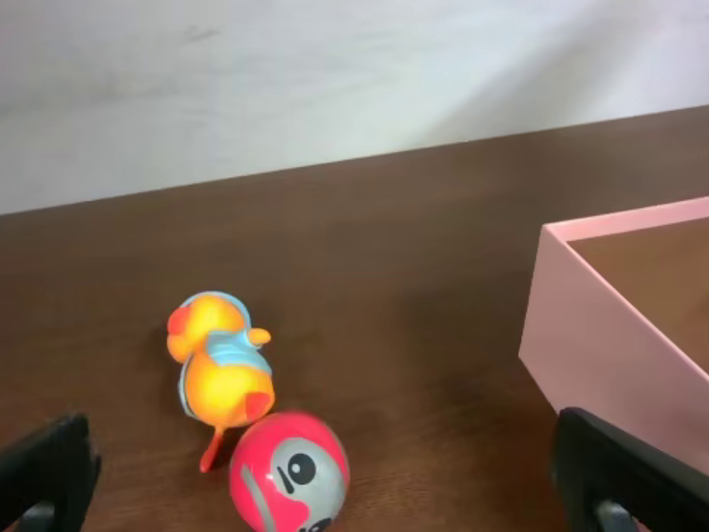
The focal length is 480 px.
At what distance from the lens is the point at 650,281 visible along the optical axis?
0.976 feet

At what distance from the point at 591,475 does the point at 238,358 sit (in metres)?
0.221

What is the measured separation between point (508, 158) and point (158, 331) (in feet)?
1.457

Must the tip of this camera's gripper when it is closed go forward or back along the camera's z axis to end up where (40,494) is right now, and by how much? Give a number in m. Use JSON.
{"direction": "back", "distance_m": 0.020}

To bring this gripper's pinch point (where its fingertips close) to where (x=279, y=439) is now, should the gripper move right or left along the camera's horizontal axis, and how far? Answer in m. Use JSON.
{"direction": "left", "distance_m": 0.029}

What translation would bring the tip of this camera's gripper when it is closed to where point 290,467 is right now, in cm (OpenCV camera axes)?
(-2.3, 5.6, 11.7)

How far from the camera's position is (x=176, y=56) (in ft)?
1.735

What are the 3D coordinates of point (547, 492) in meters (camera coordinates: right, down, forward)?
(0.098, 0.116, 0.248)

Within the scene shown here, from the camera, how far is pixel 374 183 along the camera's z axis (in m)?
0.561

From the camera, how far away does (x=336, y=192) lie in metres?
0.550

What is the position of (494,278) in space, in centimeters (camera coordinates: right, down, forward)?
(11.3, 1.0, 39.7)

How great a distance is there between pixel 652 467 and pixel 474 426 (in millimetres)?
223

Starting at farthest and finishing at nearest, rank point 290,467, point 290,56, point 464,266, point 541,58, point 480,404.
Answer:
point 541,58 > point 290,56 > point 464,266 > point 480,404 > point 290,467

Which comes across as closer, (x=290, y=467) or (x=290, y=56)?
(x=290, y=467)

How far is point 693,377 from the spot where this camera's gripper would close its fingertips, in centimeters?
16.2

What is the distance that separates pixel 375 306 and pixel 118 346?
7.94 inches

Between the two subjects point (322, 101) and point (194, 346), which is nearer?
point (194, 346)

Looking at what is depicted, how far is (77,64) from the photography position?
51.1cm

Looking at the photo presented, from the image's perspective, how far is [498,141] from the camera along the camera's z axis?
63.9 centimetres

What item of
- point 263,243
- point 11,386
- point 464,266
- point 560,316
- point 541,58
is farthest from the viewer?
point 541,58

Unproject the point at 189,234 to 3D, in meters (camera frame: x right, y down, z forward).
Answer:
(-0.174, -0.033, 0.498)

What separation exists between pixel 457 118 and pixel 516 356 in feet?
1.312

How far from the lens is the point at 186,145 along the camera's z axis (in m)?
0.582

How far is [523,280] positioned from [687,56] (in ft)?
1.604

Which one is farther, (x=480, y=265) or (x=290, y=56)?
(x=290, y=56)

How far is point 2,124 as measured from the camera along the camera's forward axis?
0.527 meters

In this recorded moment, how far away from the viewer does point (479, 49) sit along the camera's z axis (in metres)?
0.592
